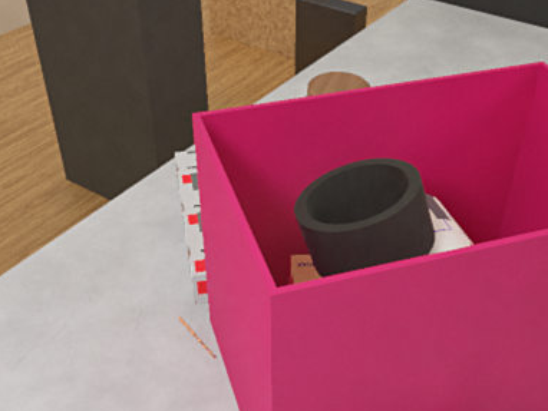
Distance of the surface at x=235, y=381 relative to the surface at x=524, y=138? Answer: About 33.2cm.
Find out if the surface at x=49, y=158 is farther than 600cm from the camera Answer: No.
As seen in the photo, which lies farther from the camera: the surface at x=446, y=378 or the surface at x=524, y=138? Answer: The surface at x=524, y=138.
